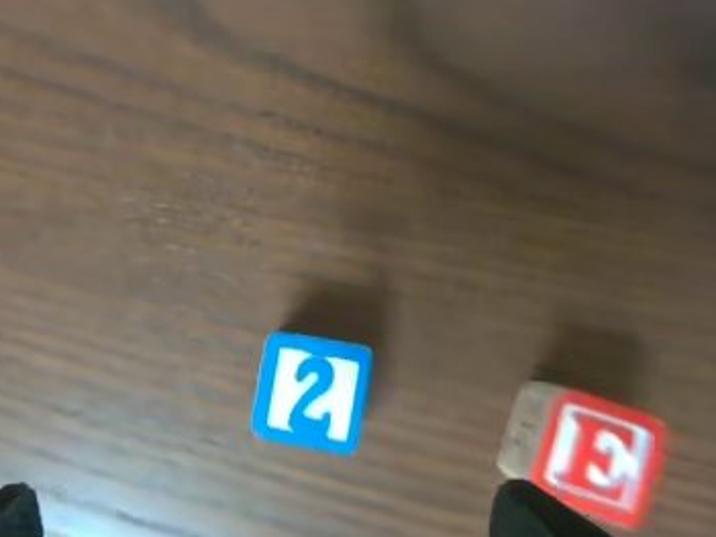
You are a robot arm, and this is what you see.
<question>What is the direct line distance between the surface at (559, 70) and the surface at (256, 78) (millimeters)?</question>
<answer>Around 97 mm, point to point.</answer>
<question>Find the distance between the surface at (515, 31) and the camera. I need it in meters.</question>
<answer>About 0.225 m from the camera.</answer>
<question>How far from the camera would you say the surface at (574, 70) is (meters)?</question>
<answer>Depth: 0.225 m.</answer>
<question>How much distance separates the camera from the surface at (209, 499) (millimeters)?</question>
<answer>That's 204 mm.</answer>
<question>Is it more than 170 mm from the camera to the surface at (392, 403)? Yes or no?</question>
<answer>Yes.</answer>
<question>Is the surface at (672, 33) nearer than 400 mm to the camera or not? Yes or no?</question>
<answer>Yes.</answer>
